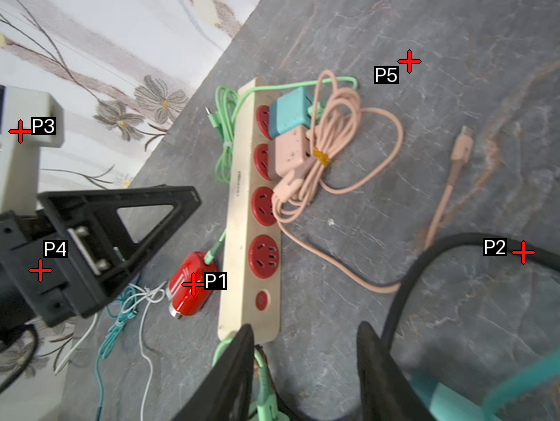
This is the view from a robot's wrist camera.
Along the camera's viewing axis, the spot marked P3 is 0.154 meters out.
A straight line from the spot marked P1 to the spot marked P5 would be 0.302 meters long.
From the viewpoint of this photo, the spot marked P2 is 0.112 meters away.
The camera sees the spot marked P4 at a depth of 0.132 meters.
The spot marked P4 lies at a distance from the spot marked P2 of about 0.248 meters.
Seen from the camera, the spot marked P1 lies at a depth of 0.287 meters.
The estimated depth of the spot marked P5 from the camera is 0.182 meters.
